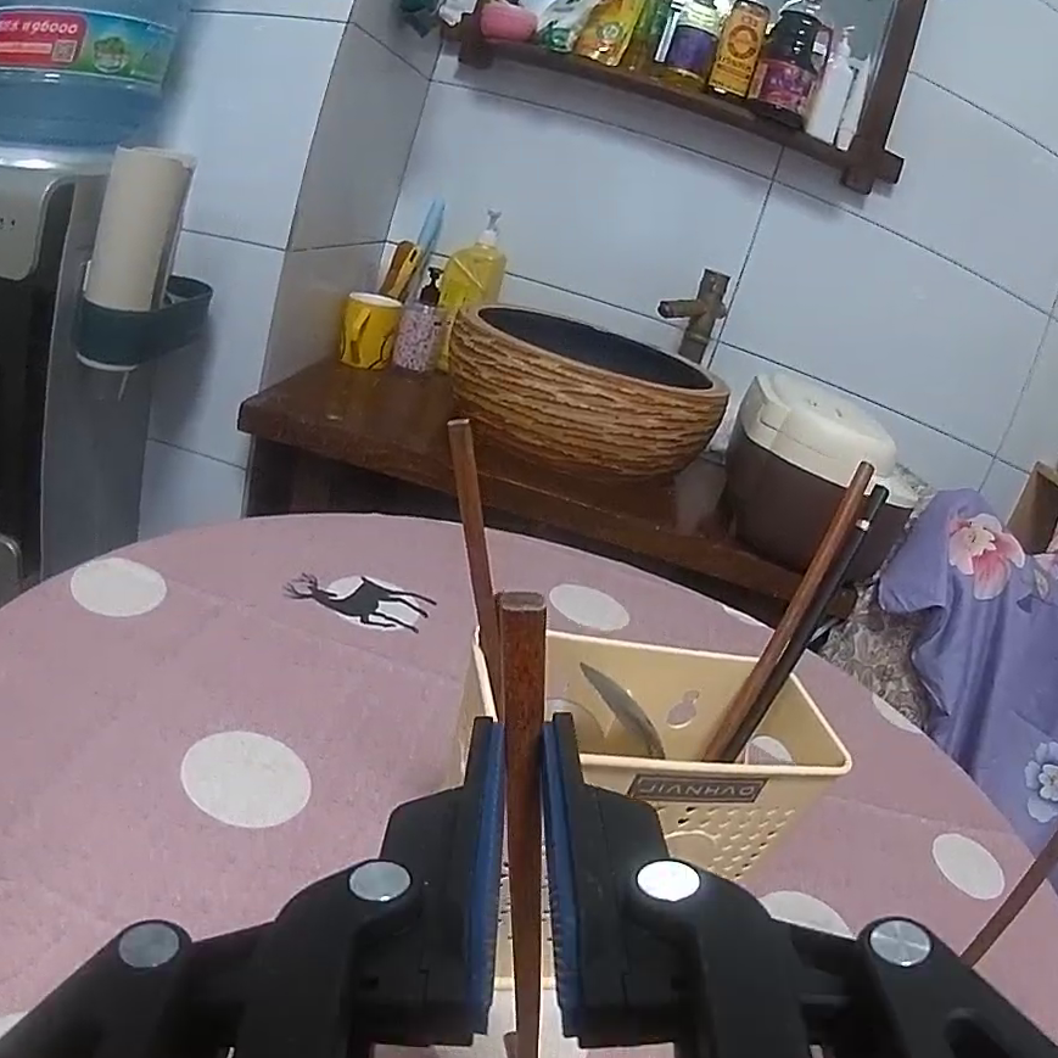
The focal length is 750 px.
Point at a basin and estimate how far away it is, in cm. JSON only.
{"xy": [580, 397], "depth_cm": 83.7}
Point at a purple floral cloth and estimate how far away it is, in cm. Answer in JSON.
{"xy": [1033, 655], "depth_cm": 83.3}
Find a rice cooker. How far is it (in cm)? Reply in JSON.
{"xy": [802, 436], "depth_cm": 78.2}
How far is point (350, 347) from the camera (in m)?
1.09
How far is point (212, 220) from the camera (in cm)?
82.3
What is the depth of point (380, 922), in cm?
6.8
